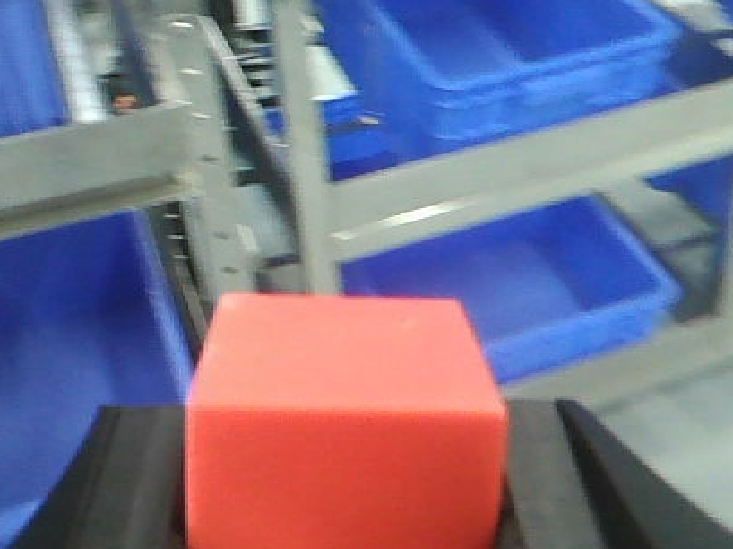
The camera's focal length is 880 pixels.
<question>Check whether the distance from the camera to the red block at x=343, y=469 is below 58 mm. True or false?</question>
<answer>false</answer>
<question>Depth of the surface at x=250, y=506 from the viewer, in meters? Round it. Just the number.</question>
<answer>0.09</answer>
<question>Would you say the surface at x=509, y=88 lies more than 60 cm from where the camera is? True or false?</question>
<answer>true</answer>
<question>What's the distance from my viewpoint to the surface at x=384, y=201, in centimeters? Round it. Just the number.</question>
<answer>105</answer>
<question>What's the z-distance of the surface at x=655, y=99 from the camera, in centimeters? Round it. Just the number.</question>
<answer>120</answer>
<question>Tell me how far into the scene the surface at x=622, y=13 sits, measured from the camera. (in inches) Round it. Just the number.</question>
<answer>46</answer>
